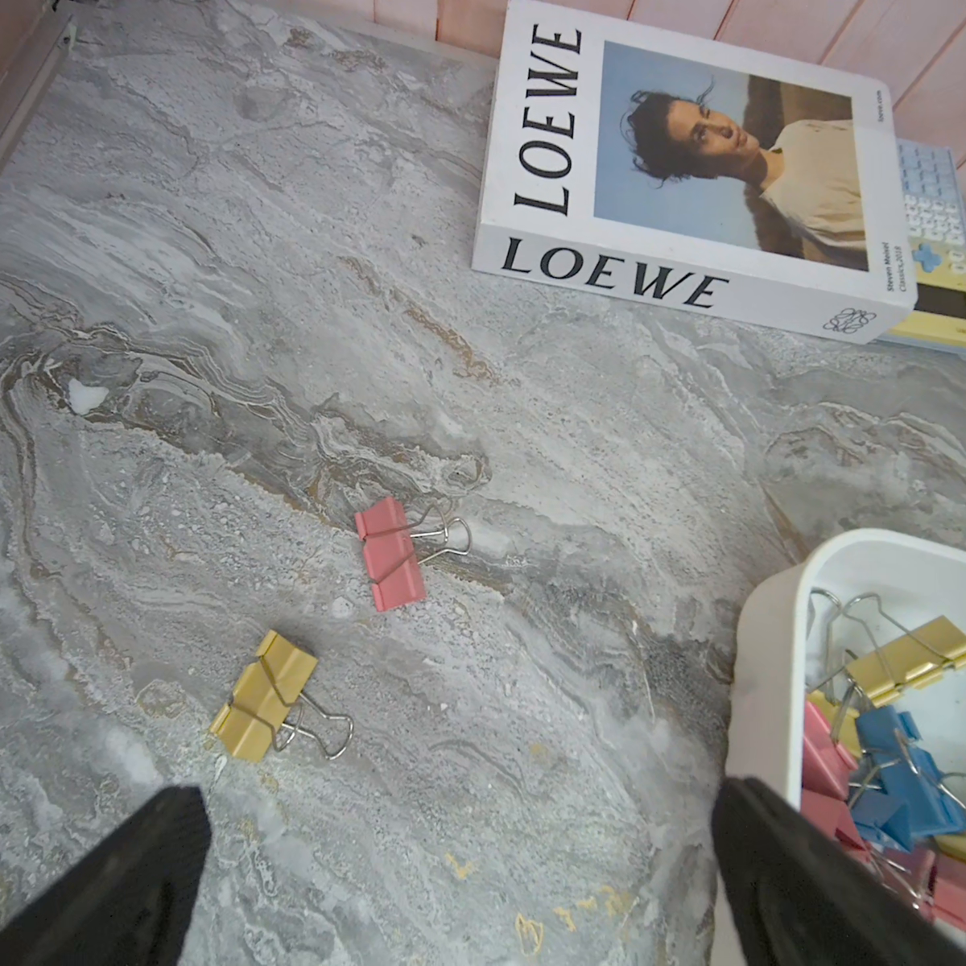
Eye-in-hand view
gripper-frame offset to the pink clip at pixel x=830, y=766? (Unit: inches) 6.8 inches right; 5.2 inches down; 4.3 inches forward
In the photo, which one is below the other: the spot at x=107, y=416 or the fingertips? The fingertips
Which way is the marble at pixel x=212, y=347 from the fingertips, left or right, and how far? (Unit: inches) 5.6 inches left
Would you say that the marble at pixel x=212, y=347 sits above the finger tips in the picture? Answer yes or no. Yes
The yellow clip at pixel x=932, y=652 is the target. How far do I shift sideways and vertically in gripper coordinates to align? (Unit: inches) 8.9 inches right; 3.6 inches down
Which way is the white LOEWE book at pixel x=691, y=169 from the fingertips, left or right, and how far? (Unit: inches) 5.6 inches right
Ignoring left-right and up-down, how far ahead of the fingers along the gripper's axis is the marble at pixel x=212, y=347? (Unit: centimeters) Approximately 25.0 centimeters
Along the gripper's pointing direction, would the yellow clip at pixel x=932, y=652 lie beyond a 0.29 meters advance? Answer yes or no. No
